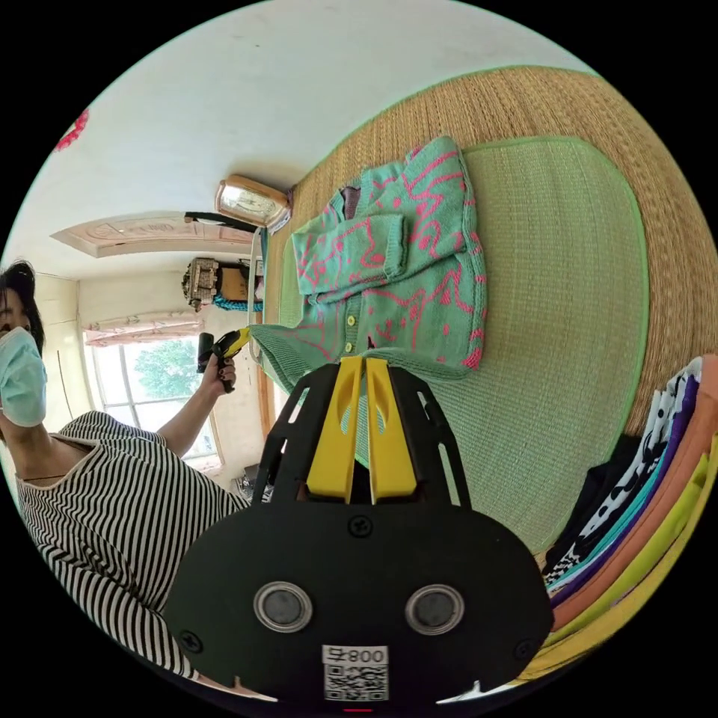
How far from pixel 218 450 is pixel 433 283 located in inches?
152.41

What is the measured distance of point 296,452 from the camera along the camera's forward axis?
0.222 feet

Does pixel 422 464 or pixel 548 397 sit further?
pixel 548 397

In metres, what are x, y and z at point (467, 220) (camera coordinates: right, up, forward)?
(0.138, 0.191, 0.219)

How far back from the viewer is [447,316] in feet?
0.948

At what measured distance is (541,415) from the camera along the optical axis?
201 mm

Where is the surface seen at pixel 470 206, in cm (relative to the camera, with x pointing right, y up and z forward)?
(14.6, 21.5, 21.3)

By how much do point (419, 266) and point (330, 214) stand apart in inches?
13.70

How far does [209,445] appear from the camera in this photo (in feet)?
9.351

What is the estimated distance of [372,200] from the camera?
35.5 centimetres

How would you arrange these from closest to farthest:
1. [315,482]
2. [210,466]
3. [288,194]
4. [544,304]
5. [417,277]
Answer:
[315,482] → [544,304] → [417,277] → [288,194] → [210,466]

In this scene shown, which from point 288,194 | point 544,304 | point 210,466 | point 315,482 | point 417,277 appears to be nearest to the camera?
point 315,482

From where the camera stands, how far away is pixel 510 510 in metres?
0.222

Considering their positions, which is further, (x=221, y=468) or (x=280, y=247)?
(x=221, y=468)

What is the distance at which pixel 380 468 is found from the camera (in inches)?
2.58

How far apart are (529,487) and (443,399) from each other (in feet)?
0.622

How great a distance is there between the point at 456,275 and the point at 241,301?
2421mm

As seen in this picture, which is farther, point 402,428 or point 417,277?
point 417,277

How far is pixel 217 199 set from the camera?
599mm

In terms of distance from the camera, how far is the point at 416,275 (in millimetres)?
321

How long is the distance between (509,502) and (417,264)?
0.389 m

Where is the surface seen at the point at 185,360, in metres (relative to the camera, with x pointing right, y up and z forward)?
(-2.474, 0.059, 2.331)

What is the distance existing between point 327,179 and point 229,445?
3.762 meters
